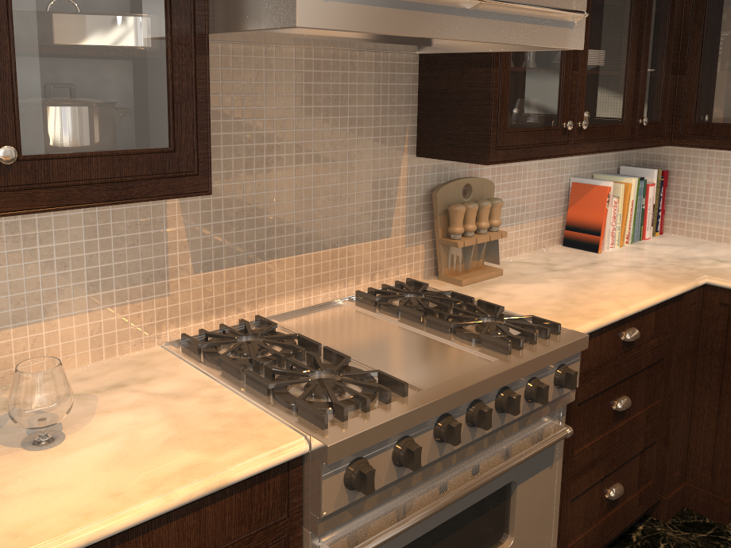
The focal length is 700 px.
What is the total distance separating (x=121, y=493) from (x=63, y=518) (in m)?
0.09

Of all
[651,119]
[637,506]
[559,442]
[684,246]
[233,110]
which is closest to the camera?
[233,110]

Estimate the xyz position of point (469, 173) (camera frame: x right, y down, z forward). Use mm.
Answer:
(376, -361, 2501)

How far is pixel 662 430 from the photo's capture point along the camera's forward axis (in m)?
2.56

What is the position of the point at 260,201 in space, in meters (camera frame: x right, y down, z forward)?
(-0.29, -0.20, 1.92)

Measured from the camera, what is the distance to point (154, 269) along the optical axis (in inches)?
69.2

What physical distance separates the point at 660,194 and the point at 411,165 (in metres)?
1.45

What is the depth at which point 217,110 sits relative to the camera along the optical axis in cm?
177

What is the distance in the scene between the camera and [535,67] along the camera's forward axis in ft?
7.07

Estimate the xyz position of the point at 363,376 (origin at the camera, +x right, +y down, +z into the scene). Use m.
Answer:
(0.00, 0.23, 1.62)

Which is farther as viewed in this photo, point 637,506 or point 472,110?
point 637,506

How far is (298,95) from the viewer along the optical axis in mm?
1929

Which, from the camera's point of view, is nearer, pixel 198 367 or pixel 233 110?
pixel 198 367

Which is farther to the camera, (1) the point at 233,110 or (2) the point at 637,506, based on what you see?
(2) the point at 637,506

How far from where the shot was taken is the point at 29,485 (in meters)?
1.21

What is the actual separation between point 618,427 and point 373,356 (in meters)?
1.01

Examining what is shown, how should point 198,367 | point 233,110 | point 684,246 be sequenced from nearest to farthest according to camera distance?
point 198,367 → point 233,110 → point 684,246

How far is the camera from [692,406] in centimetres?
269

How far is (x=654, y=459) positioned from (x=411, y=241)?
1.18 metres

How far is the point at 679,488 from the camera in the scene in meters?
2.73

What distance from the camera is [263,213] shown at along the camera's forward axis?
1.94 m

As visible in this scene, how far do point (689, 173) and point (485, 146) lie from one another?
151cm

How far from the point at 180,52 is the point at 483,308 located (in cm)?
117
